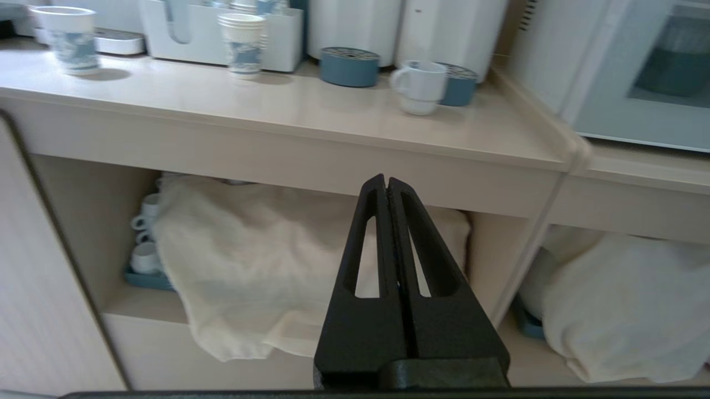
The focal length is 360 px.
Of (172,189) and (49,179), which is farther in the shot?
(172,189)

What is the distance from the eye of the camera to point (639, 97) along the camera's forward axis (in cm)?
53.3

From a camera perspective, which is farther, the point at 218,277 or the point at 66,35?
the point at 218,277

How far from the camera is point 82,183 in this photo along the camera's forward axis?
67.3 cm

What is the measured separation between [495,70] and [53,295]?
106.8 centimetres

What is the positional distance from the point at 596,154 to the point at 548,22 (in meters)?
0.288

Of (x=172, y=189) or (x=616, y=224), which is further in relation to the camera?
(x=172, y=189)

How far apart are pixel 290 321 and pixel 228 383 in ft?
0.871

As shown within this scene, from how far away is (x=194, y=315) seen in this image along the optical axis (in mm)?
761

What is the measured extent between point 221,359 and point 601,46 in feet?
2.976

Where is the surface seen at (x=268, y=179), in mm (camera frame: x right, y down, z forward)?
(-135, -36, 555)

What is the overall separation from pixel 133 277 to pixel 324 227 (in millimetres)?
464

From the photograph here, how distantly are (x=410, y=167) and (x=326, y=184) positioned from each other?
0.129m

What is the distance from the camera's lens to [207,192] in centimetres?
83.1

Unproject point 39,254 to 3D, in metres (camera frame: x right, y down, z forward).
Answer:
(-0.586, 0.097, 0.661)

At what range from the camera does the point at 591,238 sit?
2.352 feet

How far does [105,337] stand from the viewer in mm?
801

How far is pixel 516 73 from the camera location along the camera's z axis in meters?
0.789

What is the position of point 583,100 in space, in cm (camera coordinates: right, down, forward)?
(34.3, -15.5, 54.0)

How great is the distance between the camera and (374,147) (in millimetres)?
510

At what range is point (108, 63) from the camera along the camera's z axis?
25.08 inches
